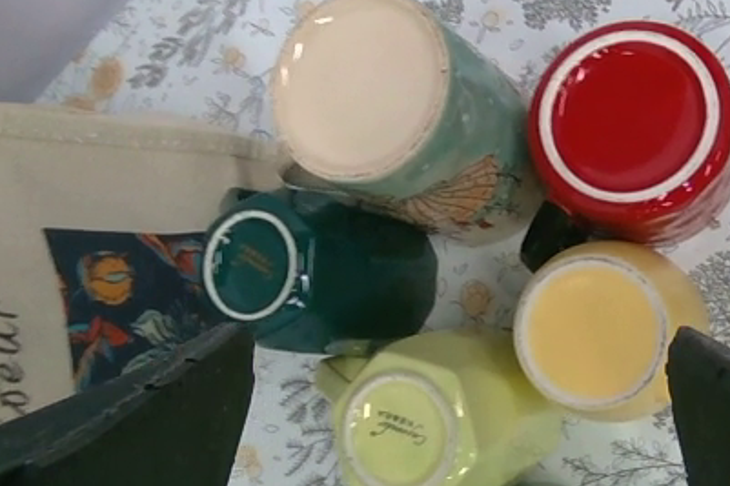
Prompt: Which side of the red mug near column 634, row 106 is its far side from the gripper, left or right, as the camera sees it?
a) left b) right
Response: b

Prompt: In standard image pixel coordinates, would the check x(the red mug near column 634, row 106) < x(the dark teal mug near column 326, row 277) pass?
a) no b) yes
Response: a

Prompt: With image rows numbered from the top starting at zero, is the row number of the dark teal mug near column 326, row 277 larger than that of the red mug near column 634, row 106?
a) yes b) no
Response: a

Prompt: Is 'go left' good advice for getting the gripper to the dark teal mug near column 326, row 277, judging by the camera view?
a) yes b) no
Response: a

